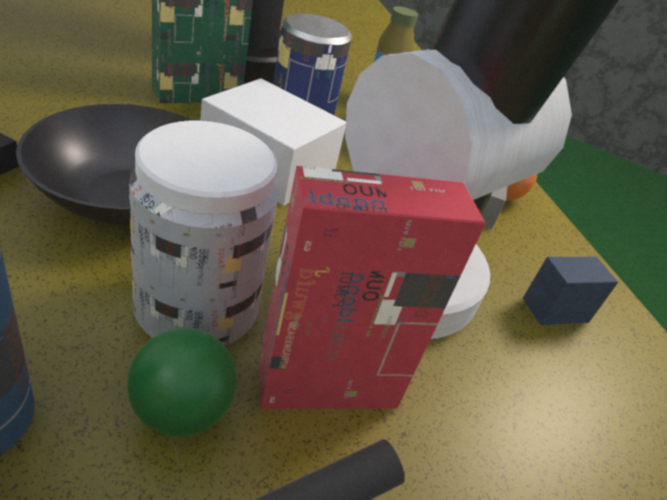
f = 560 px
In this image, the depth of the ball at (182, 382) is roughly twenty-nine centimetres.
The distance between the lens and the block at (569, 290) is forty-four centimetres.
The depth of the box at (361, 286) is twenty-nine centimetres.
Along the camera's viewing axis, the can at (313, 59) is fifty-seven centimetres out.
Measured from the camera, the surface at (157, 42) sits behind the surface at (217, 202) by twenty-eight centimetres.
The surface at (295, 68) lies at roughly fifty-eight centimetres from the camera.
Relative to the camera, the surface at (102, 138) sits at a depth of fifty centimetres.
